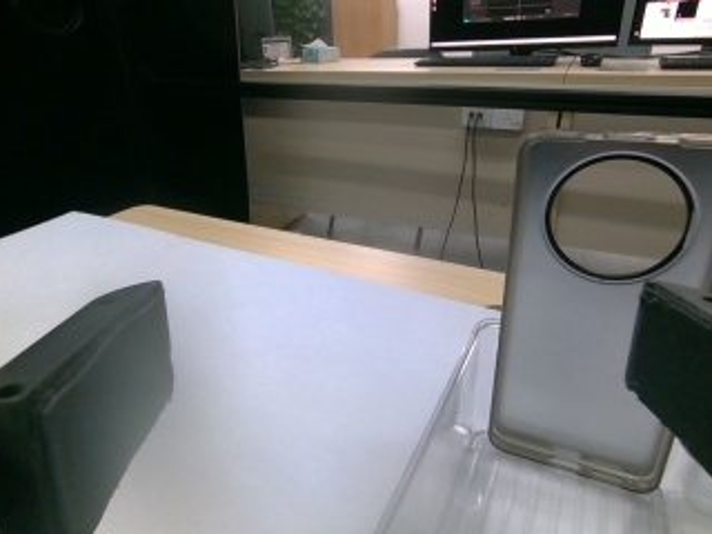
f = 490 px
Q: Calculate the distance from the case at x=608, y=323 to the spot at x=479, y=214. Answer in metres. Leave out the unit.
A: 1.36
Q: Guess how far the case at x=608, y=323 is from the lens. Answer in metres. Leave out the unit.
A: 0.21
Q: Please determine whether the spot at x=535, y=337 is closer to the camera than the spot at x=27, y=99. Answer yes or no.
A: yes
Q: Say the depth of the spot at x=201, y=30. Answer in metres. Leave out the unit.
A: 1.27
